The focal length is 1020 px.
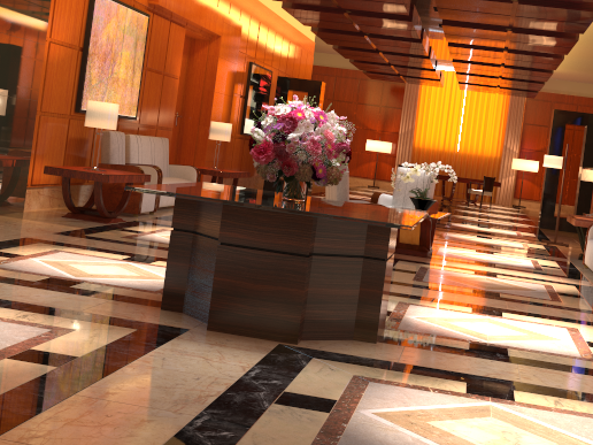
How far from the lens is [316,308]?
5.84 m

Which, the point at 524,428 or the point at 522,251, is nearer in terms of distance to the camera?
the point at 524,428

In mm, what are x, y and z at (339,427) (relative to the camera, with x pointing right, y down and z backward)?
(173, 812, -4128)

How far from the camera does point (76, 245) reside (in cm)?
875

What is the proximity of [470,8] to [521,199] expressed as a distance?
1923cm

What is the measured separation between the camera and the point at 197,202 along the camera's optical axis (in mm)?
6146

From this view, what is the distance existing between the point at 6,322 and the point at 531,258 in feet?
30.4

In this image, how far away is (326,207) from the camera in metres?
6.05

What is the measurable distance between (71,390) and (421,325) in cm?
317

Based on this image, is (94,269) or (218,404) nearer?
(218,404)

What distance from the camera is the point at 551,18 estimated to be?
13958 mm

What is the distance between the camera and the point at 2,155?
10.2 meters

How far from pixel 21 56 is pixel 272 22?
38.8 feet

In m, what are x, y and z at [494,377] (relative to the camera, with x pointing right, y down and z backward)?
(1.05, 0.82, -5.46)

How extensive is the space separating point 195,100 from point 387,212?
1127cm

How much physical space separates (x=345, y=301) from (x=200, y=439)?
232 cm

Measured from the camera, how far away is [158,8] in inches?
560

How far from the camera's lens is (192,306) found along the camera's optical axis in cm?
611

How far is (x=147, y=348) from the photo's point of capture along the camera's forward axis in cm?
511

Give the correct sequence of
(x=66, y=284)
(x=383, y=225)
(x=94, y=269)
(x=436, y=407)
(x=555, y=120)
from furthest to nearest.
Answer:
(x=555, y=120) → (x=94, y=269) → (x=66, y=284) → (x=383, y=225) → (x=436, y=407)

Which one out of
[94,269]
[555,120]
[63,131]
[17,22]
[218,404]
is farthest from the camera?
[555,120]

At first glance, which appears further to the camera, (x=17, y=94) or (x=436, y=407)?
(x=17, y=94)

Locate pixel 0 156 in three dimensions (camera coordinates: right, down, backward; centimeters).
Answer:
(-294, -66, -1020)
